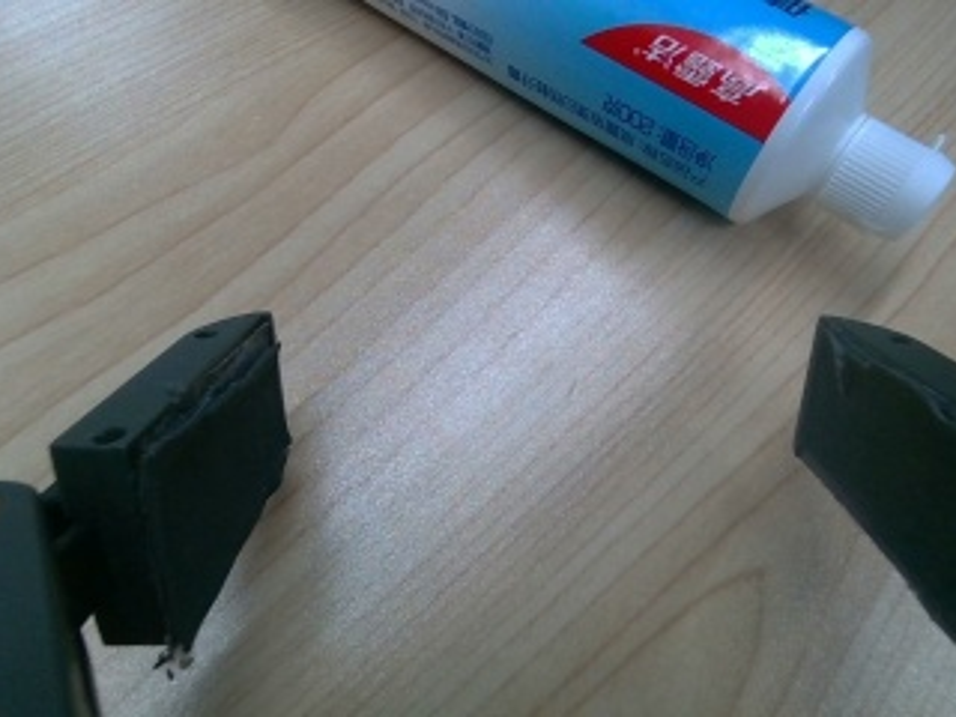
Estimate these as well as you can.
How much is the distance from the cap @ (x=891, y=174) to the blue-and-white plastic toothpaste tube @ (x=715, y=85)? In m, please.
~0.03 m
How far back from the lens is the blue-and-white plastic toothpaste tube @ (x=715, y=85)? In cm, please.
The camera is 11 cm from the blue-and-white plastic toothpaste tube @ (x=715, y=85).
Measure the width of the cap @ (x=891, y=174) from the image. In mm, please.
Best guess: 17 mm.
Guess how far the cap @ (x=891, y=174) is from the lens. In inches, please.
That's 4 in.
